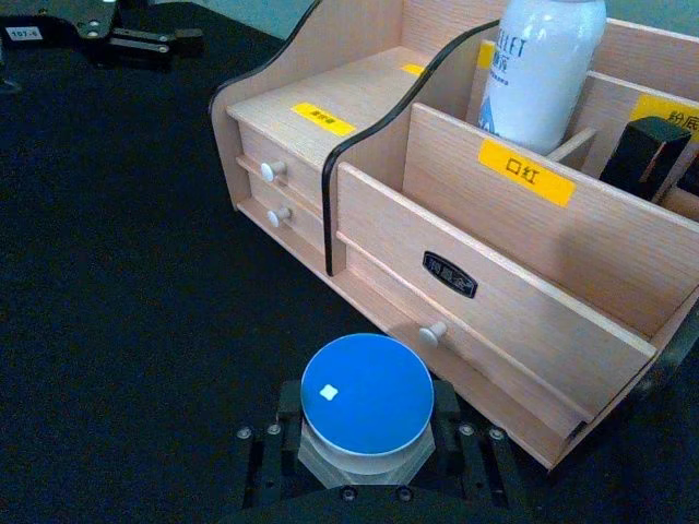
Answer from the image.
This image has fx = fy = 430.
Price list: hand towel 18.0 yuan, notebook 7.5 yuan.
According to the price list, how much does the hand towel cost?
The hand towel costs 18.0 yuan.
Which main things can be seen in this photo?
A wooden organizer with small drawers and yellow labels, a white bottle, a dark block-shaped item, a blue-topped round container, and black gripper parts on a dark surface.
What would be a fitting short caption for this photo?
Gripper holding blue-lidded container near wooden organizer
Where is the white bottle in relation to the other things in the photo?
It is standing in a back compartment of the wooden organizer.
I'd like the distance from the camera to the point at pixel (367, 393). Roughly is fine.
Estimated at 15 centimeters.
